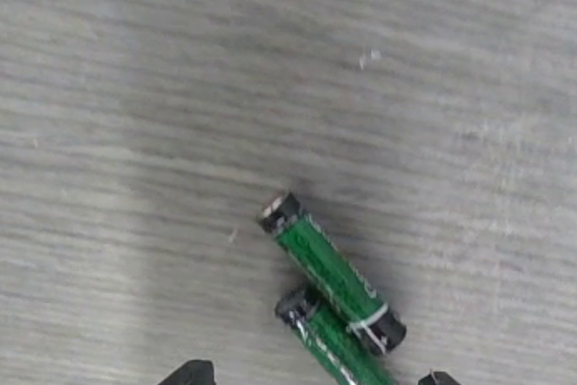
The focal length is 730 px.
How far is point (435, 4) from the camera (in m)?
0.145
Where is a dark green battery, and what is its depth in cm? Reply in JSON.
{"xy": [352, 297], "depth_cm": 16.0}
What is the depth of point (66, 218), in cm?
16.0
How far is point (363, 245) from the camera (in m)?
0.165
